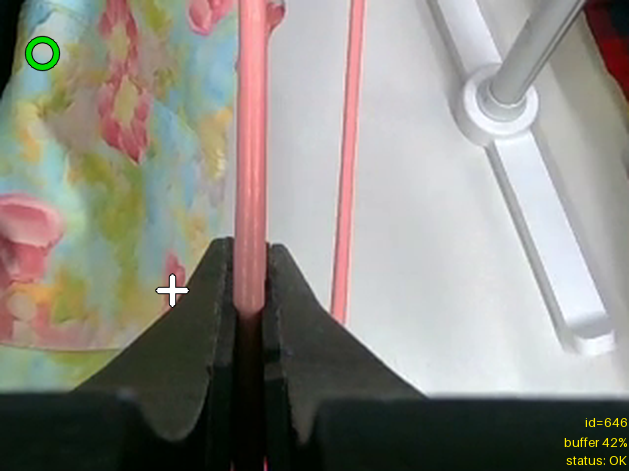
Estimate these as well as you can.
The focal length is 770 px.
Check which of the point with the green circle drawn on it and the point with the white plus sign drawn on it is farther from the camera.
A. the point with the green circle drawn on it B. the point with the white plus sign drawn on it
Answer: B. the point with the white plus sign drawn on it
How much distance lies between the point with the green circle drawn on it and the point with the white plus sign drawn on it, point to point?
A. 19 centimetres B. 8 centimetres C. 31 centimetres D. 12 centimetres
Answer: D. 12 centimetres
